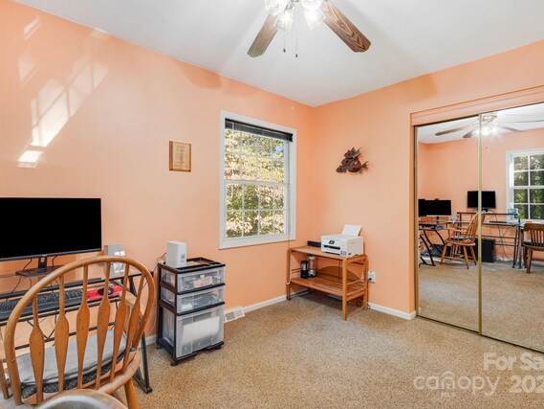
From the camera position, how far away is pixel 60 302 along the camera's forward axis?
1070mm

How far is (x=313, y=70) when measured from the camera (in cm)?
297

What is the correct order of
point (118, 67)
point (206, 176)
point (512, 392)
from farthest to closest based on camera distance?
point (206, 176), point (118, 67), point (512, 392)

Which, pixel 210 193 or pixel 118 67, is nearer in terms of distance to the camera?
pixel 118 67

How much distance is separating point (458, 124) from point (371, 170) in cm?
96

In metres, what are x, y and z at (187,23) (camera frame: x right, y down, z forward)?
(-0.63, -1.36, 2.24)

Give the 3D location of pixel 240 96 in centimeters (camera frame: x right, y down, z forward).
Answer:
(-35, -120, 328)

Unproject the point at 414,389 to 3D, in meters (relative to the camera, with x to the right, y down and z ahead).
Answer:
(0.96, 1.24, 1.97)

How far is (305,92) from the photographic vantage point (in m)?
3.57

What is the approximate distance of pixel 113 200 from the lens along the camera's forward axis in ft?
7.95

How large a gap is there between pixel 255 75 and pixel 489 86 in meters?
2.20

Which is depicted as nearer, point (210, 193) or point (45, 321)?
point (45, 321)

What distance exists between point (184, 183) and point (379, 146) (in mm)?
2199

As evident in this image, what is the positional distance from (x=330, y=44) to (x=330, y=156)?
163 cm

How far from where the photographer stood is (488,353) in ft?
7.89

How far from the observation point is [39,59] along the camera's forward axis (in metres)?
2.11

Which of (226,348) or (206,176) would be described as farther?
(206,176)

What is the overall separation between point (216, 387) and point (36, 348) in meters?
1.30

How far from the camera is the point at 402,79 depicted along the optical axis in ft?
10.3

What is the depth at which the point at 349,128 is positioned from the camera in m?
3.70

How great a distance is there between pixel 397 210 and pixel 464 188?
66cm

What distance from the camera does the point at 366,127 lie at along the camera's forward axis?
352 cm

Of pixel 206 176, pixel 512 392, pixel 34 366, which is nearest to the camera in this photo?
pixel 34 366
